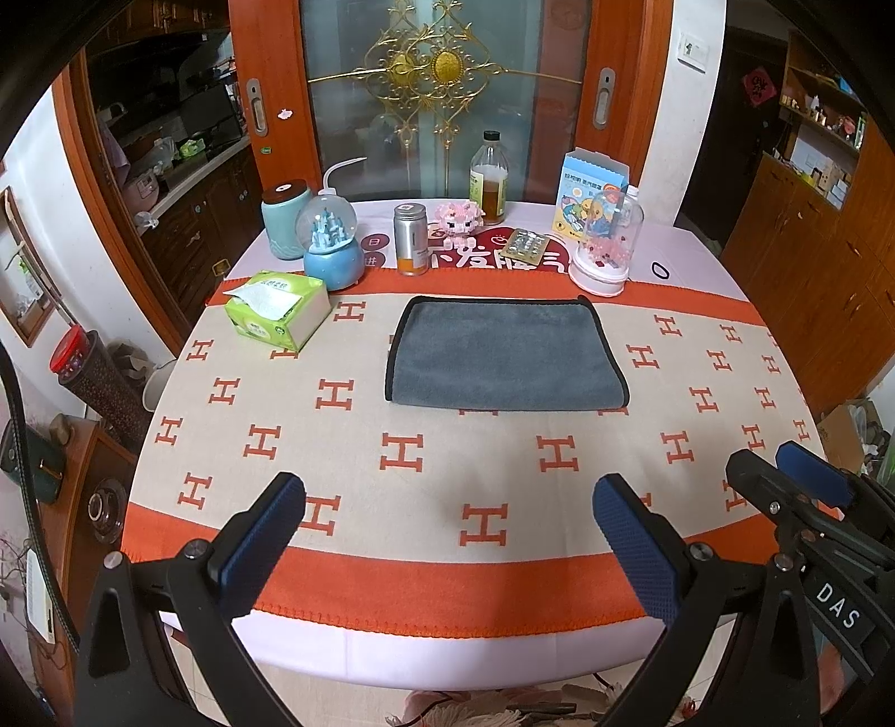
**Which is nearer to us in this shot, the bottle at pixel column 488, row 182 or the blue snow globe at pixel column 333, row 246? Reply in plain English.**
In the comparison between the bottle at pixel column 488, row 182 and the blue snow globe at pixel column 333, row 246, the closer to the camera is the blue snow globe.

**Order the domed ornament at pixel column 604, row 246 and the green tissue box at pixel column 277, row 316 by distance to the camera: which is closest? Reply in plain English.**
Between the domed ornament at pixel column 604, row 246 and the green tissue box at pixel column 277, row 316, the lens is nearest to the green tissue box.

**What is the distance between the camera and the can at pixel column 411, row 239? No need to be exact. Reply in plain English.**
The camera is separated from the can at pixel column 411, row 239 by 500 mm.

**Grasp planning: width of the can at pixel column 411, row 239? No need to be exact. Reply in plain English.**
To grasp the can at pixel column 411, row 239, the gripper must open about 52 mm.

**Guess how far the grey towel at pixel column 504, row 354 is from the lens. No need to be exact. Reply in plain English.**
From the viewpoint of this photo, the grey towel at pixel column 504, row 354 is 438 mm away.

